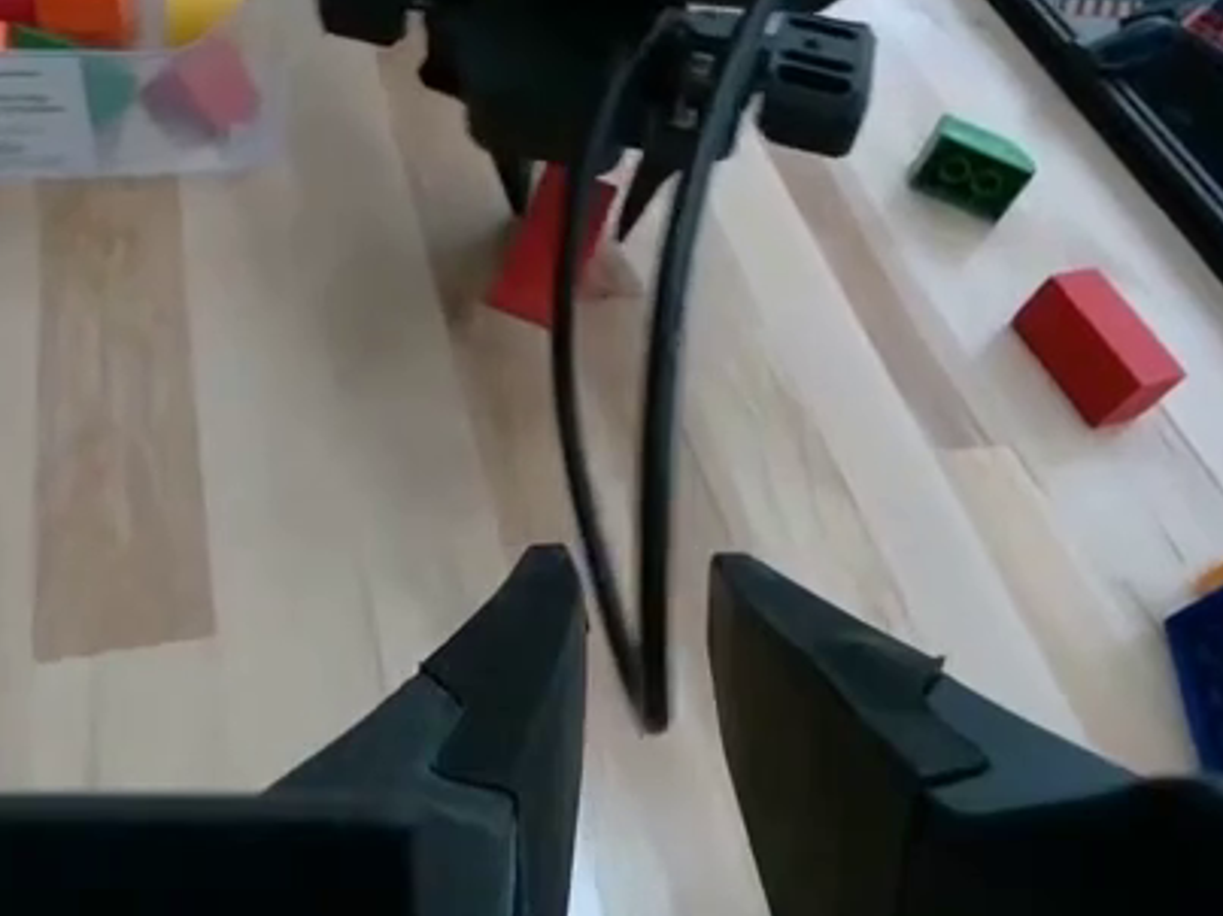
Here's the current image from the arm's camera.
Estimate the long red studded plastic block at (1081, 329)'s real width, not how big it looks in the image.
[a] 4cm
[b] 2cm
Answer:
a
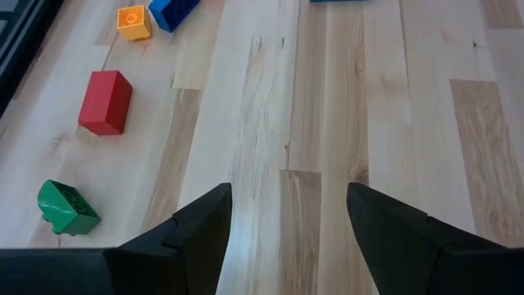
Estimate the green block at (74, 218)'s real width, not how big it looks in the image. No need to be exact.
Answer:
3cm.
